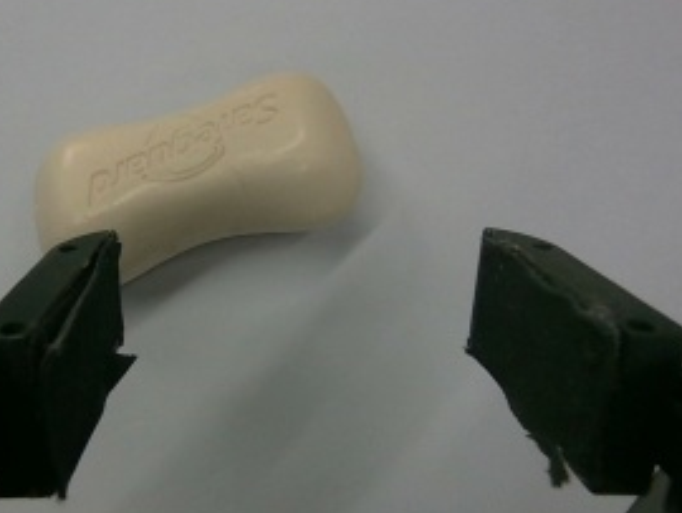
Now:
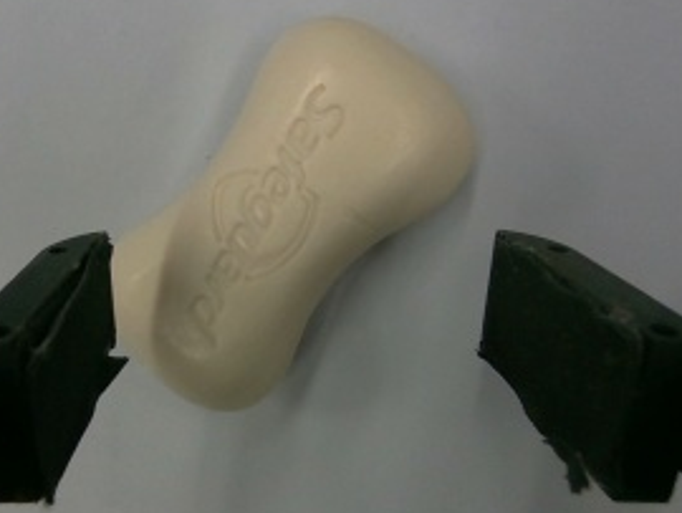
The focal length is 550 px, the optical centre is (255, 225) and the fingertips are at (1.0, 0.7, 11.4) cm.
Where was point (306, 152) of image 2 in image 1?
[238, 124]
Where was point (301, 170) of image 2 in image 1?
[226, 132]
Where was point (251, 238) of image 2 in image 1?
[166, 154]
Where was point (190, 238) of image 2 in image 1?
[130, 138]
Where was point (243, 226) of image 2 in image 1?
[167, 145]
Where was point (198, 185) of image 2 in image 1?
[158, 115]
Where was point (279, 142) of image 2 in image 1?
[226, 111]
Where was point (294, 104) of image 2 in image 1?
[249, 103]
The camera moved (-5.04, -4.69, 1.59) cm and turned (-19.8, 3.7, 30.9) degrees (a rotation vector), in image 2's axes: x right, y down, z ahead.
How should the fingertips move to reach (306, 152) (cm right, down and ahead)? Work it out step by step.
In image 1: (238, 124)
Lens distortion: small
With the camera's turn undone = (238, 124) rotated by (19.8, -3.7, -30.9) degrees = (88, -48)
Shift in x = 88 - 306 = -218 px
Pixels from centre = 88 - 255 = -167 px
Depth = (focal length × move right - pixels from centre × move ahead) / shift = (550 × (-5.04) - (-167) × 1.59) / (-218) = (-2772 - (-265.53)) / (-218) = -2506.47 / (-218) = 11.5 cm
Right of the camera = (x - centre x) × depth / focal length = (306 - 255) × 11.5 / 550 = 1.1 cm
Down from the camera = (y - centre y) × depth / focal length = (152 - 225) × 11.5 / 550 = -1.5 cm
From the fingertips = (right, down, depth) - fingertips = (1.1, -1.5, 11.5) - (1.0, 0.7, 11.4) = (0.1, -2.2, 0.1) cm
Is that point where the fingertips would close? no
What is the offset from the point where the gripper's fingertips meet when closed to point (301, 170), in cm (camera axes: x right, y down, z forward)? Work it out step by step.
In image 1: (226, 132)
Lens distortion: small
With the camera's turn undone = (226, 132) rotated by (19.8, -3.7, -30.9) degrees = (82, -32)
Shift in x = 82 - 301 = -219 px
Pixels from centre = 82 - 255 = -173 px
Depth = (focal length × move right - pixels from centre × move ahead) / shift = (550 × (-5.04) - (-173) × 1.59) / (-219) = (-2772 - (-275.07)) / (-219) = -2496.93 / (-219) = 11.4 cm
Right of the camera = (x - centre x) × depth / focal length = (301 - 255) × 11.4 / 550 = 1.0 cm
Down from the camera = (y - centre y) × depth / focal length = (170 - 225) × 11.4 / 550 = -1.1 cm
From the fingertips = (right, down, depth) - fingertips = (1.0, -1.1, 11.4) - (1.0, 0.7, 11.4) = (0.0, -1.8, 0.0) cm
Is that point where the fingertips would close? maybe
